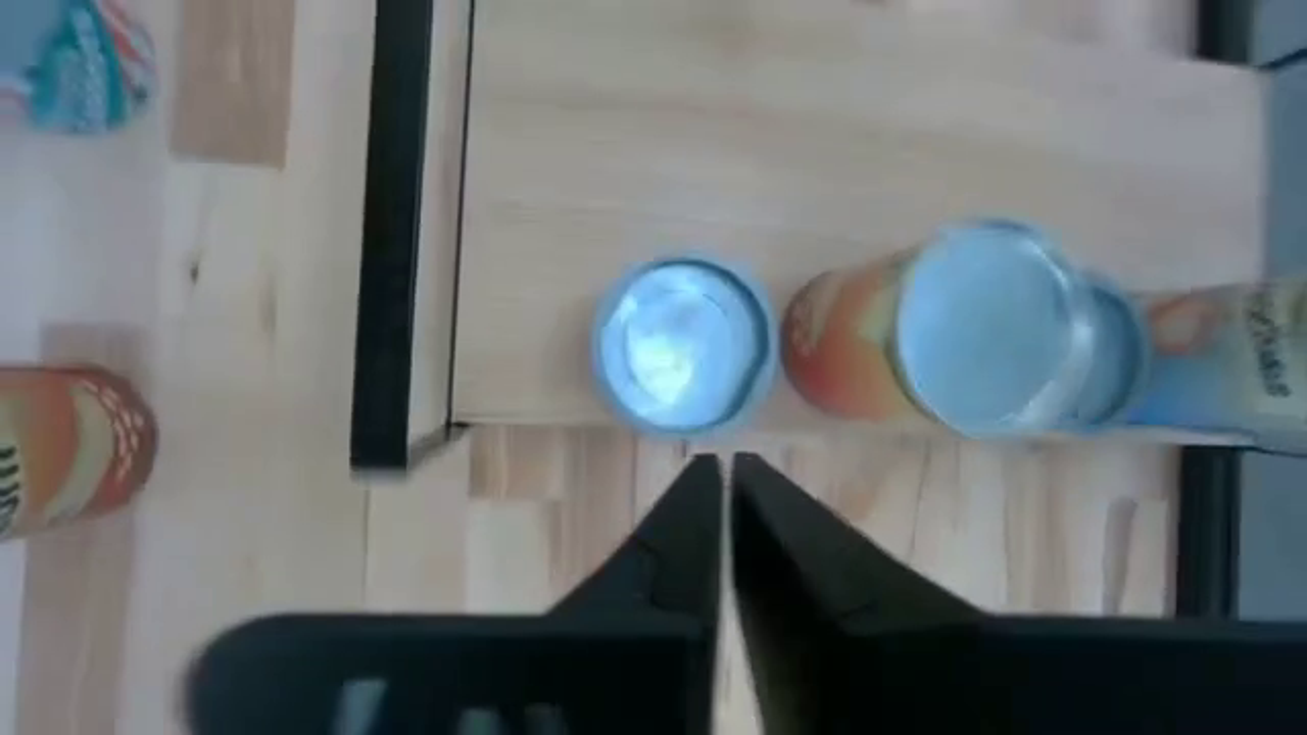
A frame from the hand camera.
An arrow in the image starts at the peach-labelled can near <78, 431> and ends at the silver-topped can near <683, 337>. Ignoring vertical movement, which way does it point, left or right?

right

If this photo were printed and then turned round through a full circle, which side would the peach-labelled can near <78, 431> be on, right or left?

left

